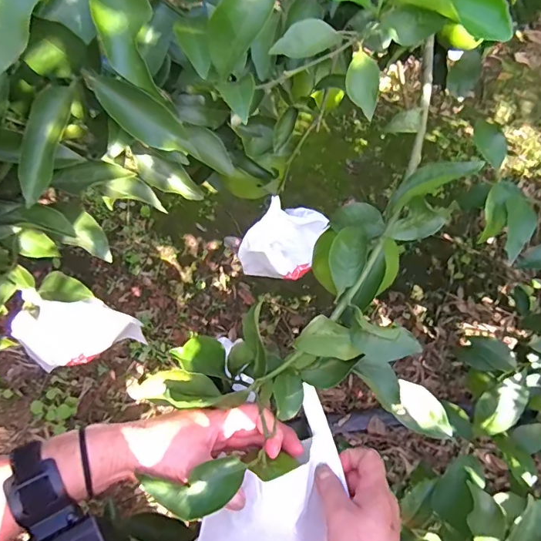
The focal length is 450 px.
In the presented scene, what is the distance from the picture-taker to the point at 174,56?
0.366 meters

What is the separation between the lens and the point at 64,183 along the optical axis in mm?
359

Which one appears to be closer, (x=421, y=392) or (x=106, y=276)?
(x=421, y=392)

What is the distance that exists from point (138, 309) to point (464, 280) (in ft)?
3.111

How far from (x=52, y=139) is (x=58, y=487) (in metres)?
0.243

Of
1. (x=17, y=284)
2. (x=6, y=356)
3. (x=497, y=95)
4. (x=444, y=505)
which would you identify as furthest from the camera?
(x=497, y=95)

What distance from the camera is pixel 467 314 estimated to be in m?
1.283

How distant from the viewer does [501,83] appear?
5.289ft

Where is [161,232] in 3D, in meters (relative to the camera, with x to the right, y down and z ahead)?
(-0.353, -0.123, 1.452)

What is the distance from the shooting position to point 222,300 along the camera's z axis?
1326mm

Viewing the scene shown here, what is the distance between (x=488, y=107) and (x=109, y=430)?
1690 millimetres

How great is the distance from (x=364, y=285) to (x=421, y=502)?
30.2cm

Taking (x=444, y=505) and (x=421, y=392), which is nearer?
(x=444, y=505)

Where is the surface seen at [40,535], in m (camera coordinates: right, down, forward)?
(-0.166, 0.191, 0.324)

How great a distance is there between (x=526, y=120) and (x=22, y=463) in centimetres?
174.9

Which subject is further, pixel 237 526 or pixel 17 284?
pixel 17 284

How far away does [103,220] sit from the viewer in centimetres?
145.4

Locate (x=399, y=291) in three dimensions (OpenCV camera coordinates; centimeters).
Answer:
(37.2, 6.1, 129.3)

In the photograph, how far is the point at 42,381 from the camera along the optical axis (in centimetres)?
126.1

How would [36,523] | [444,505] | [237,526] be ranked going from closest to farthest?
[36,523], [237,526], [444,505]

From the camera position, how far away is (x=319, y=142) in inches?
57.66

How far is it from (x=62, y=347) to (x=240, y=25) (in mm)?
386

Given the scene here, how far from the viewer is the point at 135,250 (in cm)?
138.0
